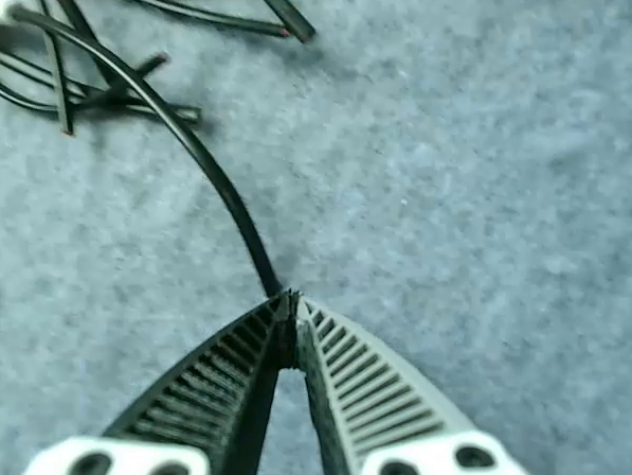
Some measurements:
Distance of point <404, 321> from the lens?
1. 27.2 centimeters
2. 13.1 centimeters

2.

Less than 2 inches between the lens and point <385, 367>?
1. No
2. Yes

1.

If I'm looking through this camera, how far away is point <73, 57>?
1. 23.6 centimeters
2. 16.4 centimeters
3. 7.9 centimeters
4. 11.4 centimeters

2.

